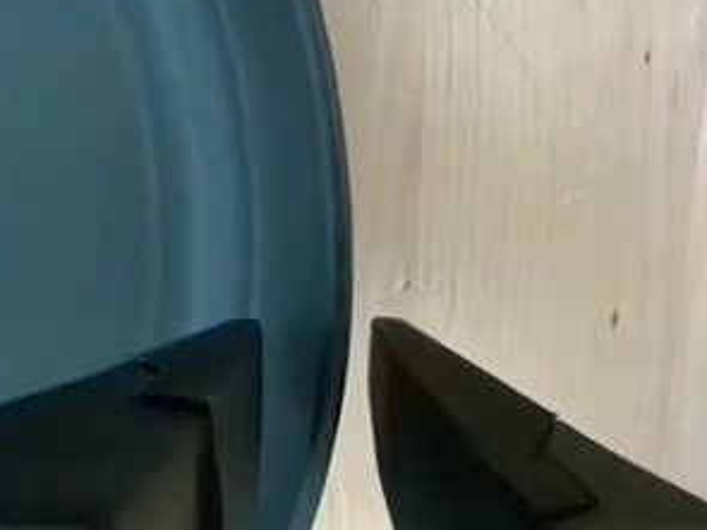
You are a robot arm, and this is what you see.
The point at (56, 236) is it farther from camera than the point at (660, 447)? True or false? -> False.
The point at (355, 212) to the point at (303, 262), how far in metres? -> 0.017
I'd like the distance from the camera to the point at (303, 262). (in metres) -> 0.139
